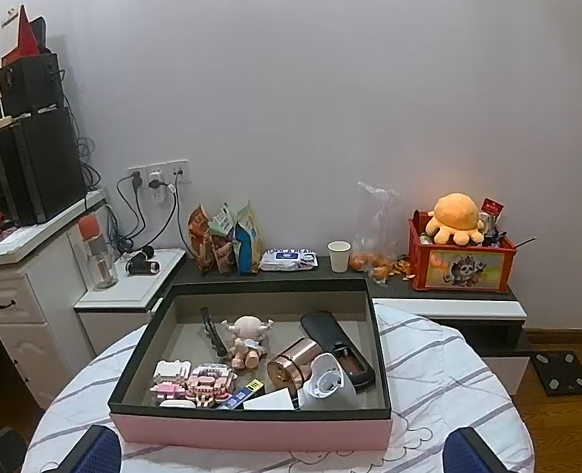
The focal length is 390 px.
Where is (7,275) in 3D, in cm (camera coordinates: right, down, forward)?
(-85.8, 7.0, 94.3)

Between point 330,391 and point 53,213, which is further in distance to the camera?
point 53,213

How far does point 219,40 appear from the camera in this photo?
115.1cm

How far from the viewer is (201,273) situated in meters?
1.345

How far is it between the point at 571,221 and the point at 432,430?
1310 mm

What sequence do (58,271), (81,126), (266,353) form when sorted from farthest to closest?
(81,126), (58,271), (266,353)

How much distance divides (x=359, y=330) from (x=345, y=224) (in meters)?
0.870

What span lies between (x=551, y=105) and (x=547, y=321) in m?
0.902

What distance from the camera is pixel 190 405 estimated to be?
0.372m

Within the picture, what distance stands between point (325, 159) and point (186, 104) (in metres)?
0.509

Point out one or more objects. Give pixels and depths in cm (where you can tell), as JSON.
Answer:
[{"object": "orange plush toy", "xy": [455, 218], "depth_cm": 110.3}, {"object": "black remote", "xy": [340, 345]}, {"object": "pink box", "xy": [252, 435], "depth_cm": 32.6}, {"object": "low cabinet", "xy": [449, 305], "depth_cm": 108.0}, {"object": "scale", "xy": [566, 371], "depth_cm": 123.8}, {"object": "copper cylinder", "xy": [290, 369], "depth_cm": 38.3}]

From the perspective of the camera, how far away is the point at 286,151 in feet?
4.198

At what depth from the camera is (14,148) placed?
0.996 m

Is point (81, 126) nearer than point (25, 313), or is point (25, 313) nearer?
point (25, 313)

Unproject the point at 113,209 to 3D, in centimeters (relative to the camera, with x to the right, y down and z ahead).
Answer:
(-69.6, -13.4, 142.6)

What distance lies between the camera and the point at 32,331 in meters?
1.033

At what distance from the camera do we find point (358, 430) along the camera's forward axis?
31.5cm

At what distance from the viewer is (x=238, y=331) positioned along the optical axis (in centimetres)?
46.0
